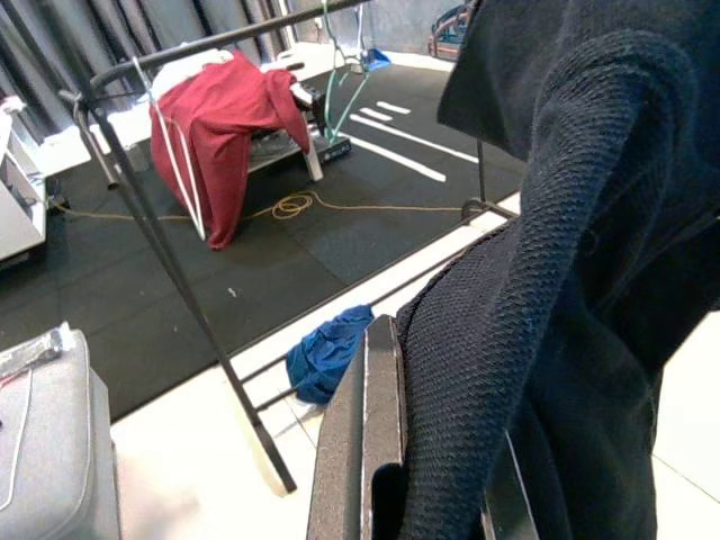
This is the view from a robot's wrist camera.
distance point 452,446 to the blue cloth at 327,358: 42.3 inches
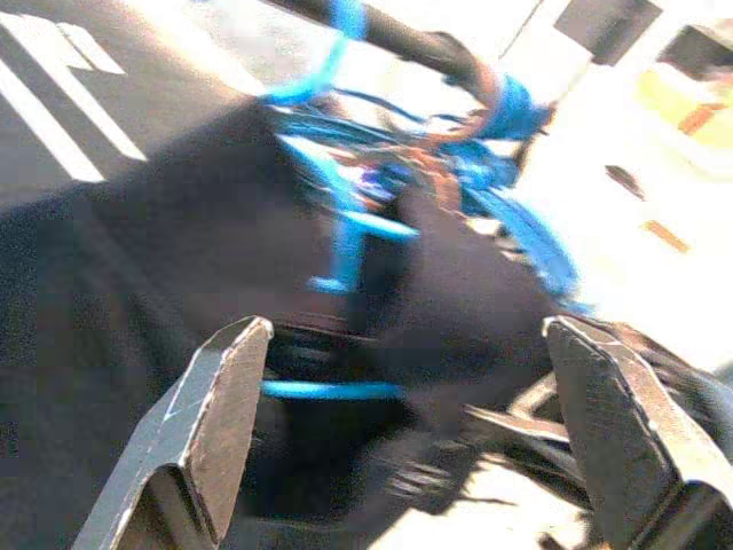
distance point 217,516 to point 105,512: 0.8 inches
